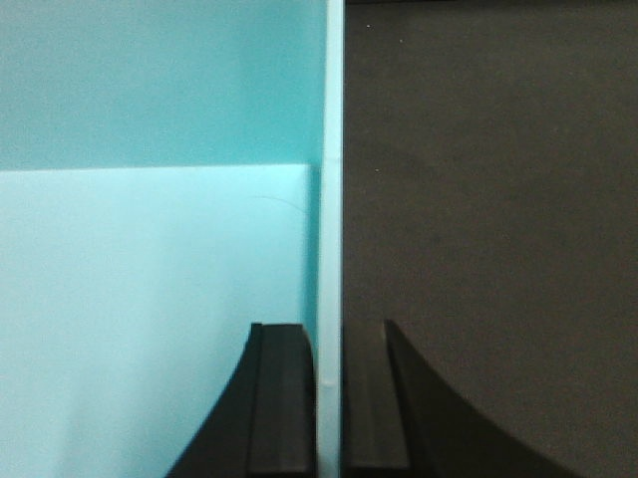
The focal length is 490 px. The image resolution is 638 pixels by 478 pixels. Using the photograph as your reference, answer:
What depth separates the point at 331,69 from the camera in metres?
0.15

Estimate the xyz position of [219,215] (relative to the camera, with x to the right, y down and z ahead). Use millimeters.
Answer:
(-47, -4, 233)

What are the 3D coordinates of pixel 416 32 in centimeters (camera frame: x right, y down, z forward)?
(14.4, -28.6, 74.5)

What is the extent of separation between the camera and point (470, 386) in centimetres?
41.1

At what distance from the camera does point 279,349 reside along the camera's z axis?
0.10 meters

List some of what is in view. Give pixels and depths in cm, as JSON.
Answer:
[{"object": "black textured conveyor belt", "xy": [478, 199], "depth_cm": 54.9}]

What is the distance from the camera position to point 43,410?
0.633ft

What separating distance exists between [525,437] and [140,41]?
377 mm

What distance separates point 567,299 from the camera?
0.46m

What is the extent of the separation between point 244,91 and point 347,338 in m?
0.16

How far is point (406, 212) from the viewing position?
537 mm

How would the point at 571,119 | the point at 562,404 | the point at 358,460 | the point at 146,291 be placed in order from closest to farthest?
the point at 358,460, the point at 146,291, the point at 562,404, the point at 571,119

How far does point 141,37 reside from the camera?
0.684 feet

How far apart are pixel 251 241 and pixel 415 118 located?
1.532 ft

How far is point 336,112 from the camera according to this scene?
0.14 metres

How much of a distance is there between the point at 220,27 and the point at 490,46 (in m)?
0.63

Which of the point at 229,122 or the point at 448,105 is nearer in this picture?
the point at 229,122

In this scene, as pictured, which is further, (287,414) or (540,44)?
(540,44)
